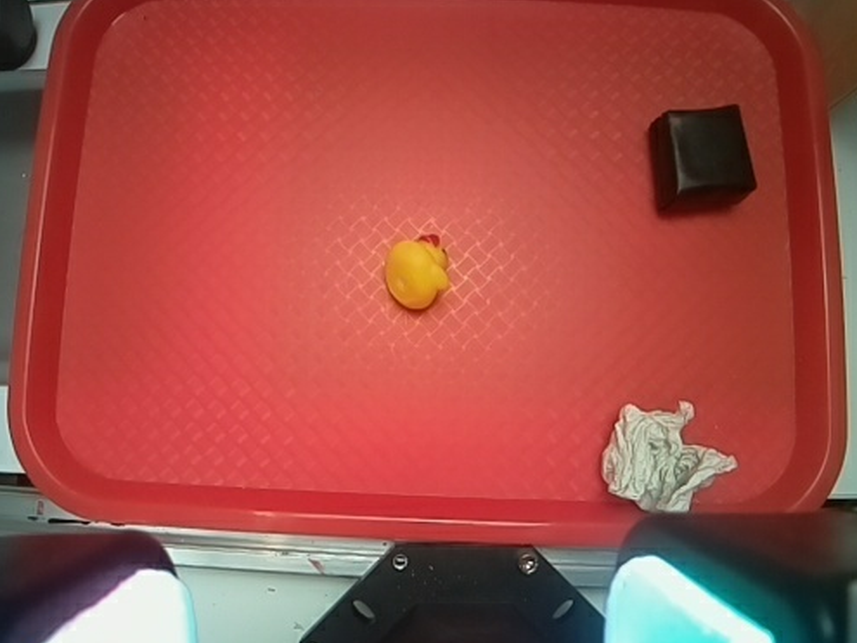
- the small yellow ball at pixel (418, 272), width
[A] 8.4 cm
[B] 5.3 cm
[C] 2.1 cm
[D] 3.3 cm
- [D]
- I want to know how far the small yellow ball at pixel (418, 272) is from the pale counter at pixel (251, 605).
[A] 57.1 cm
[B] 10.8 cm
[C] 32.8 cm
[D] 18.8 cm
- [D]
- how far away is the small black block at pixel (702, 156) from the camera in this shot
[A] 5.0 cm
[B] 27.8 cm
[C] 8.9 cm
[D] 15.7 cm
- [B]
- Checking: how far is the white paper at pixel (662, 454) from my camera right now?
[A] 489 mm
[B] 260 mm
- [B]
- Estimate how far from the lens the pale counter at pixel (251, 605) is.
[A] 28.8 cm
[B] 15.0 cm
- [A]
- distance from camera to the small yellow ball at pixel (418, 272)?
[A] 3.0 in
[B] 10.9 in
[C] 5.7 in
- [B]
